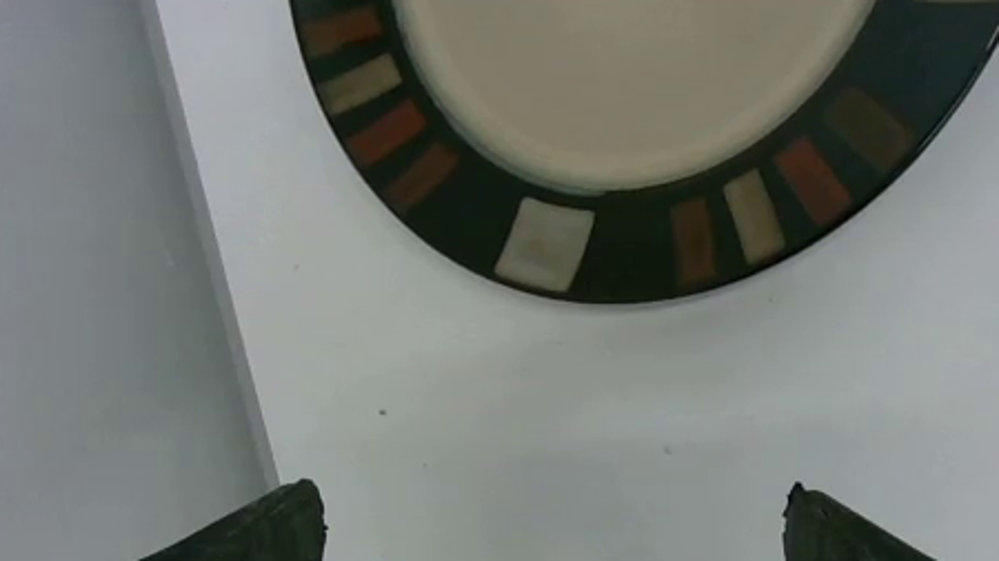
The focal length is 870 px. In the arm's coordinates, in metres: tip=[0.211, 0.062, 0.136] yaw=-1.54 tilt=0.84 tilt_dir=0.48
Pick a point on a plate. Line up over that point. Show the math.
Plate: pixel (616, 80)
Going straight down, the gripper lands at: (754, 407)
Error right in the image ≈ -0.043 m
Error up in the image ≈ 0.099 m
Image right, in the arm's axes = (cos(yaw), sin(yaw)) = (cos(-1.54), sin(-1.54)) = (0.031, -1.000)
Image up, in the arm's axes = (-sin(yaw), cos(yaw)) = (1.000, 0.031)
Move = error right * image right + error up * image up = -0.043 * (0.031, -1.000) + 0.099 * (1.000, 0.031) = (0.098, 0.046) m
Goal = tip + move = (0.211, 0.062) + (0.098, 0.046) = (0.309, 0.108) m
Distance to move = sqrt(0.098^2 + 0.046^2) = 0.108 m
Lined up already (within 0.02 m)? 0.108 >= 0.02, so no
